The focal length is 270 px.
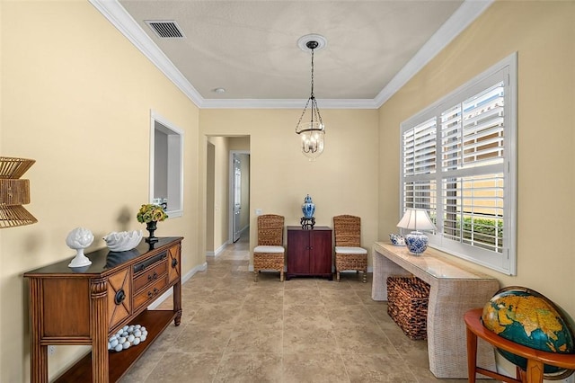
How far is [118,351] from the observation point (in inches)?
86.1

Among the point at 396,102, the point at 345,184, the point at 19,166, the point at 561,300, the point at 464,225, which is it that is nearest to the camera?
the point at 19,166

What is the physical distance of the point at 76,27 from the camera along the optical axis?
6.98 feet

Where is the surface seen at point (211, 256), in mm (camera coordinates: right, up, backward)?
(-1721, -1476, -6145)

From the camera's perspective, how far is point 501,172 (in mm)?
2133

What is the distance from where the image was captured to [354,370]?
7.32 feet

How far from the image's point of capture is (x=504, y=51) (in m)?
2.12

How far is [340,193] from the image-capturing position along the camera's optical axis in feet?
16.4

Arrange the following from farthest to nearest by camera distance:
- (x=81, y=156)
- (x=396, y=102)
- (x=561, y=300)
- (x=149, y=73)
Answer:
(x=396, y=102) > (x=149, y=73) > (x=81, y=156) > (x=561, y=300)

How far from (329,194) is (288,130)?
139 centimetres

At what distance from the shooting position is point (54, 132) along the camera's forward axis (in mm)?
1927

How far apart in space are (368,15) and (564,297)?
2.65m

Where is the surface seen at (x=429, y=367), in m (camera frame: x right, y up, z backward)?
(1.19, -1.48, -2.28)

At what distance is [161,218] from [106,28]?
181 cm

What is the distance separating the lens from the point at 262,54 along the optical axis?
3318 millimetres

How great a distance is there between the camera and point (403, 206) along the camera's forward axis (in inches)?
159

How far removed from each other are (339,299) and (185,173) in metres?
3.05

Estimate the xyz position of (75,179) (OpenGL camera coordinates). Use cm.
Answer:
(-165, 9, -211)

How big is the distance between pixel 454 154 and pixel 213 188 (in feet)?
15.6

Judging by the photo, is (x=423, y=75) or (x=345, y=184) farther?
(x=345, y=184)

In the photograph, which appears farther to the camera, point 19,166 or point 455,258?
point 455,258

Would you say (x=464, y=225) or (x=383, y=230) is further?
(x=383, y=230)

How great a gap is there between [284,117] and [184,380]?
4112 mm
